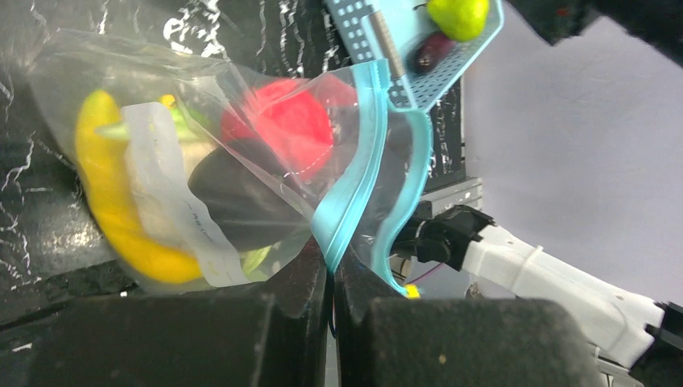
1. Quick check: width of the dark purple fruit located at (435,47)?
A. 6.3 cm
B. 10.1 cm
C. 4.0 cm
C.
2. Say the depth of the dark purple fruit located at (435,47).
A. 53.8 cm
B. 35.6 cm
A.
